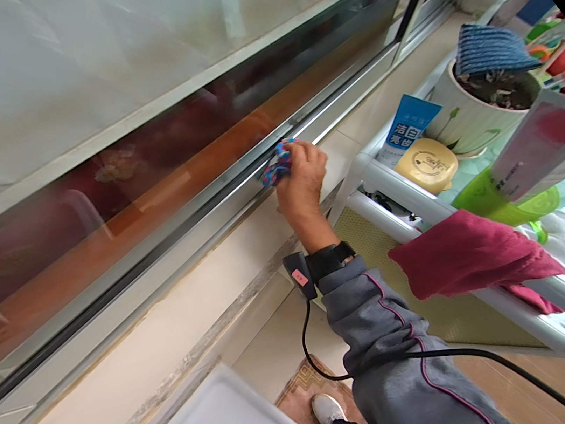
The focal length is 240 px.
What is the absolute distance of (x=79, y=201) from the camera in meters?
0.599

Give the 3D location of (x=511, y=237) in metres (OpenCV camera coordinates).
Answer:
(0.249, 0.028, 0.259)

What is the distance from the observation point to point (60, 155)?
0.231 m

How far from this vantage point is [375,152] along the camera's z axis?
32.5 cm

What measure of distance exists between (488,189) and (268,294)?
930 millimetres

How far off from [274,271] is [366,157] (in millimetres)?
231

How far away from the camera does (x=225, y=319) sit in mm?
364

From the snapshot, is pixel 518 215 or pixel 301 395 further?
pixel 301 395

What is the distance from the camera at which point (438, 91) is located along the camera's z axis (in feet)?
1.262

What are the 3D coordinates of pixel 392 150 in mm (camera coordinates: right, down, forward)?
(143, -79, 309)

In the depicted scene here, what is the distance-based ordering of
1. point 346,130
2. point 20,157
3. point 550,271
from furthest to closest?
1. point 346,130
2. point 550,271
3. point 20,157

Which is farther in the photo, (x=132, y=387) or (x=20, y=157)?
(x=132, y=387)

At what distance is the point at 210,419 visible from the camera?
427mm

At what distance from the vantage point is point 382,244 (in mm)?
424

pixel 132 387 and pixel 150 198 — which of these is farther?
pixel 150 198

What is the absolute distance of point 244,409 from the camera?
1.433ft

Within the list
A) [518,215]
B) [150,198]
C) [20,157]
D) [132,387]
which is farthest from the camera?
[150,198]

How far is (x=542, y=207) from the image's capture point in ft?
0.986

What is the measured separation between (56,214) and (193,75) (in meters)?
0.928

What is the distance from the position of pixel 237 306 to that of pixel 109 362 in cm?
19.3

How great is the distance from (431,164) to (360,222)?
14.1 centimetres

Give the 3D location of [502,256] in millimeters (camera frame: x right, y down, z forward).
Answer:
(238, 48, 257)

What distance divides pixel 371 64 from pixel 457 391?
0.578 meters
